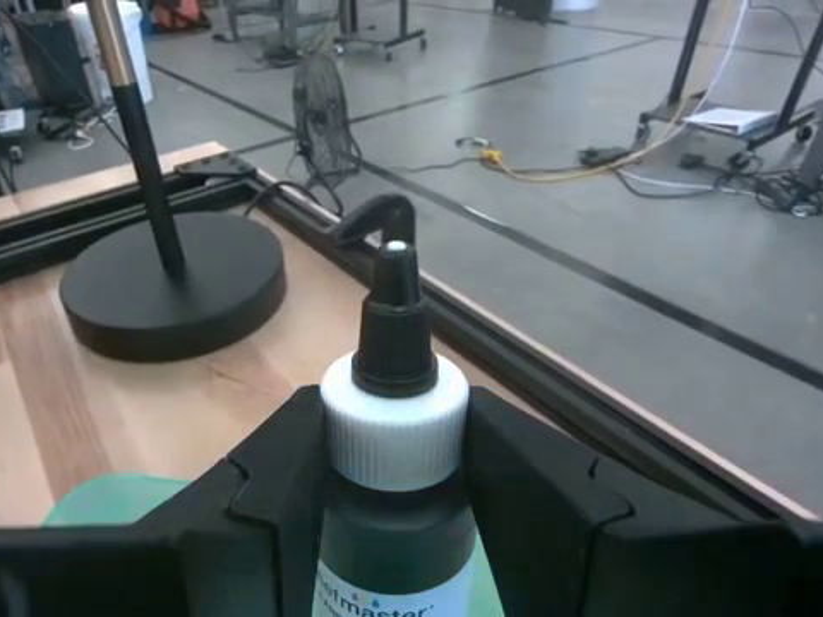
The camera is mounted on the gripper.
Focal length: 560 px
What is the current distance between the fingertips and the white cap? Round it. Don't use digits.
Two centimetres

From the camera's perspective on the wrist, up or down to point at the bottle?
Down

